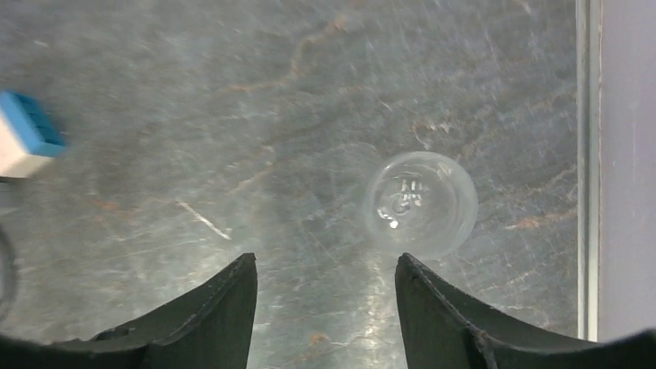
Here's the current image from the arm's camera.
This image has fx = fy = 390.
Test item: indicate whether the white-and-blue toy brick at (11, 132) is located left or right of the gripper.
Left
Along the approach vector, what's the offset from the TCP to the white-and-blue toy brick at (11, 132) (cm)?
~21.9 cm
